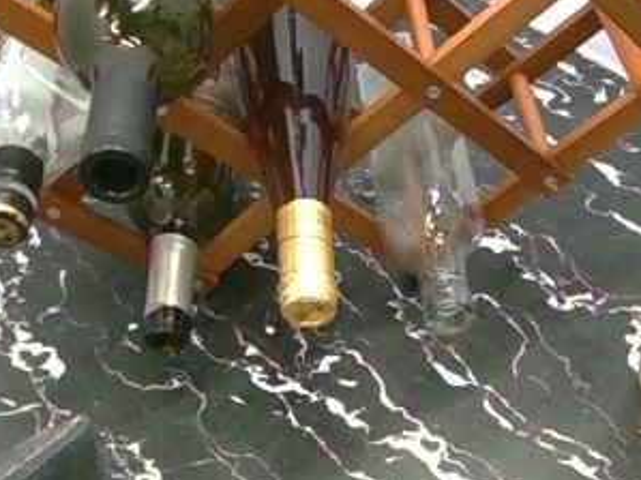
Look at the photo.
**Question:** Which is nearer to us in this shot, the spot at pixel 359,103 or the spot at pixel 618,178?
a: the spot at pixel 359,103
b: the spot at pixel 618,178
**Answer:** a

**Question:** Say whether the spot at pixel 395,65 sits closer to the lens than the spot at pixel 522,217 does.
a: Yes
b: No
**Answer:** a

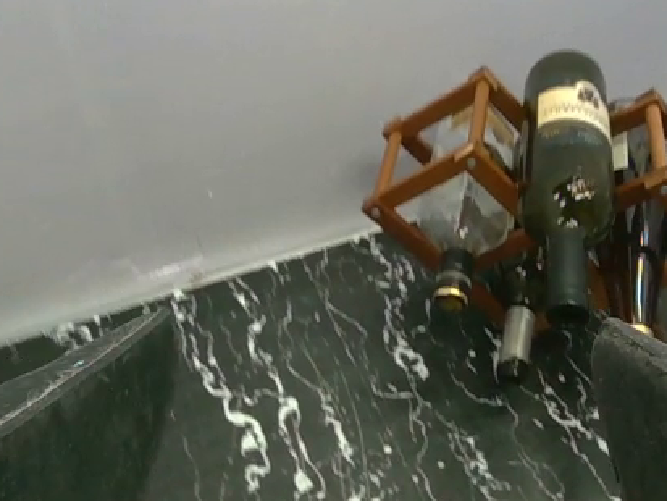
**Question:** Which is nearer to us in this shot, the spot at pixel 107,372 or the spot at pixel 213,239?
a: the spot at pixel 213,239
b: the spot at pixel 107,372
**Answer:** b

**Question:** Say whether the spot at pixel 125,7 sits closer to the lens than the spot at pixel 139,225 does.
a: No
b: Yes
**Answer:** b

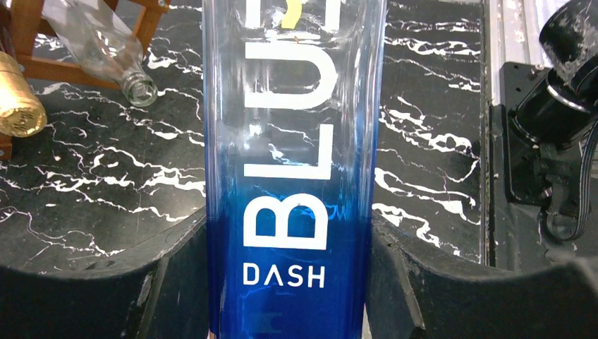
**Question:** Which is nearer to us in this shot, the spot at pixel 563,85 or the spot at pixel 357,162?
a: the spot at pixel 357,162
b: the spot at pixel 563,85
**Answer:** a

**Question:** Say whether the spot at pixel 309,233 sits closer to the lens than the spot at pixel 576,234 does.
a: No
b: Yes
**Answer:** b

